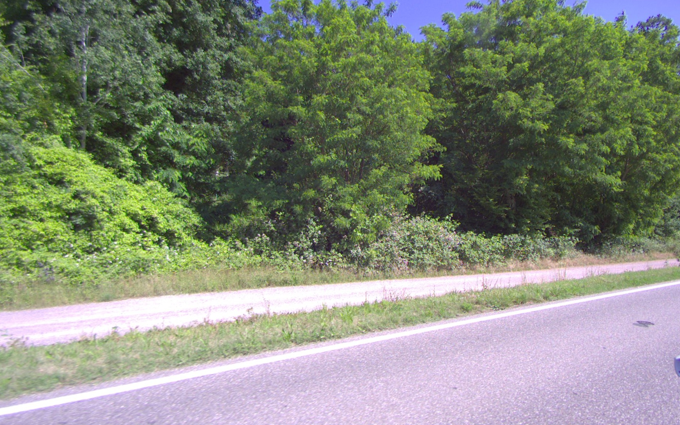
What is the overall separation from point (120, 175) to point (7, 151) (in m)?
3.61

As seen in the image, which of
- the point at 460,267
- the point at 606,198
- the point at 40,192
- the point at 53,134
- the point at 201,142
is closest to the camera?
the point at 40,192

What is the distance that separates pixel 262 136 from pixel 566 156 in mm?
14038

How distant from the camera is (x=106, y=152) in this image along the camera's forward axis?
42.1ft

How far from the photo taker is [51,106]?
1096 cm

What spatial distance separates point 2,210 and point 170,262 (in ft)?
13.4

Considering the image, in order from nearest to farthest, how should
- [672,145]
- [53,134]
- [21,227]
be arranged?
[21,227]
[53,134]
[672,145]

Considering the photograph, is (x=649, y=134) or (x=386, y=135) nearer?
(x=386, y=135)

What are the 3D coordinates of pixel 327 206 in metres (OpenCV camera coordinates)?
(-0.46, -0.19, 13.20)

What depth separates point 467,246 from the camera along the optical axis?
14.3 meters

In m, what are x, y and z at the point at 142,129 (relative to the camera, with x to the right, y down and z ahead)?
(-7.38, -2.98, 13.52)

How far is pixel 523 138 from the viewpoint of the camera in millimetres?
14735

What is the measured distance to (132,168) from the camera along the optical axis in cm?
1360

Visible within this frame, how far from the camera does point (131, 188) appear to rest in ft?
39.8

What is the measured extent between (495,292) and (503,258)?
363 inches

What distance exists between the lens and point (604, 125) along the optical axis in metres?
15.8

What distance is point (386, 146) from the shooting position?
13.6 m

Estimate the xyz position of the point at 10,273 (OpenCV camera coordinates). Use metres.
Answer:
(-7.41, 1.31, 8.14)

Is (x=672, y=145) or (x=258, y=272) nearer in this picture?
(x=258, y=272)

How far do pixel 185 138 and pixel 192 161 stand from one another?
1.47 metres

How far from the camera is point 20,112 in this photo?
10.6 meters

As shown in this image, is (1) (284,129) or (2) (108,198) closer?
(2) (108,198)

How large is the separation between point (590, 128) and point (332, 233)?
12775 mm
